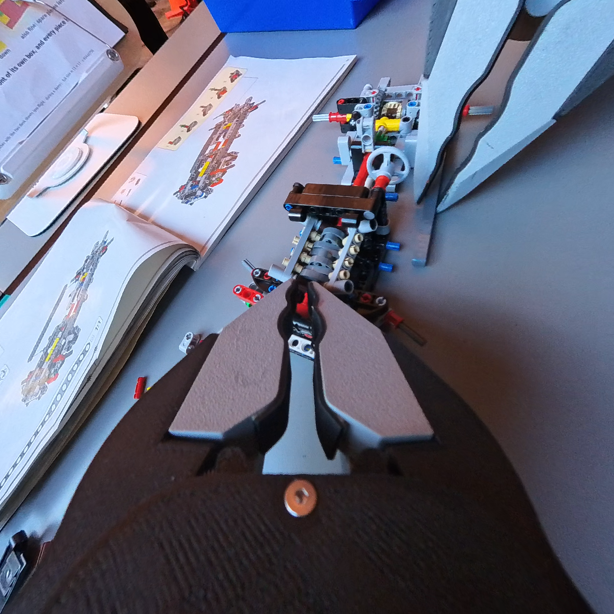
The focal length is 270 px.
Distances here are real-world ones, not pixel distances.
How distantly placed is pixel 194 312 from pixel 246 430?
0.549 ft

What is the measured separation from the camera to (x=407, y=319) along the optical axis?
15.9cm

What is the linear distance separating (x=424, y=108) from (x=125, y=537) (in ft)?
0.660

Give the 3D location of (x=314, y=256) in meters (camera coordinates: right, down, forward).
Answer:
(0.004, -0.029, 0.156)

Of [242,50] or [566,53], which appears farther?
[242,50]

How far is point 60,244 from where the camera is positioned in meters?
0.290

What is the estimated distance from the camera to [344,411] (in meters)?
0.069

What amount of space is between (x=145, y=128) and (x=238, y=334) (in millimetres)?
444

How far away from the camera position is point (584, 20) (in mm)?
108

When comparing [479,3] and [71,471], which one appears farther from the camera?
[71,471]

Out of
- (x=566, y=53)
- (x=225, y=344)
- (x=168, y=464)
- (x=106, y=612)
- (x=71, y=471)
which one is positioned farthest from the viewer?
(x=71, y=471)

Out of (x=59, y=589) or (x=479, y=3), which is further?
(x=479, y=3)

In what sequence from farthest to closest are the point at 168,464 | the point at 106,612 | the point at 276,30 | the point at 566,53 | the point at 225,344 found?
the point at 276,30, the point at 566,53, the point at 225,344, the point at 168,464, the point at 106,612

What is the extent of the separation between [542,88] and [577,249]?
80 millimetres

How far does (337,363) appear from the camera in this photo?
8.4 cm

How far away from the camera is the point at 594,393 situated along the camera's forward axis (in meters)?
0.120

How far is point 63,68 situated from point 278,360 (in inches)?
17.13

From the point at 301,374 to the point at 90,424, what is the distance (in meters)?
0.170

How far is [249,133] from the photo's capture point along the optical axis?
0.936 ft

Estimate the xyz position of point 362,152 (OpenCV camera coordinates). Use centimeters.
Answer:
(3.8, -10.6, 18.9)

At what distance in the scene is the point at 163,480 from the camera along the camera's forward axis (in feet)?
0.181

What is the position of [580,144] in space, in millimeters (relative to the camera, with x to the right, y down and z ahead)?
(167, -99, 169)

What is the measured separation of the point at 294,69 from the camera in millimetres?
308
